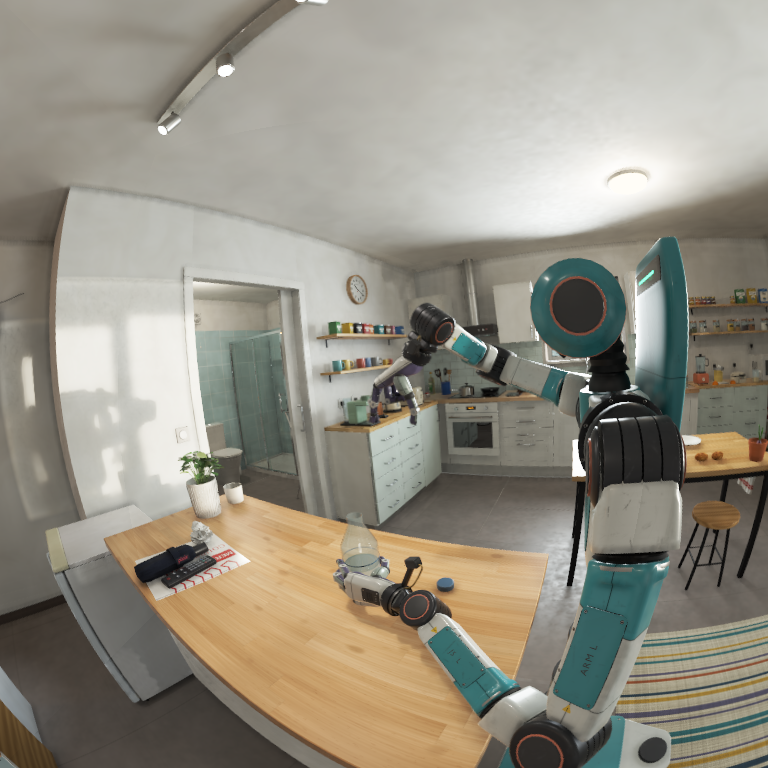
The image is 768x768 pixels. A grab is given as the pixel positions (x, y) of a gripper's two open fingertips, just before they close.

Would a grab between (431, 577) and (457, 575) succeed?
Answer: No

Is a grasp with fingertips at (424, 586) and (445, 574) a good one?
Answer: No

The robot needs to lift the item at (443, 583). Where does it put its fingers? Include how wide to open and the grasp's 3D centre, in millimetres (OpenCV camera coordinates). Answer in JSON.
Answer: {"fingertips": [[431, 587], [458, 585]], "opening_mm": 62, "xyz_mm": [137, 456, 660]}

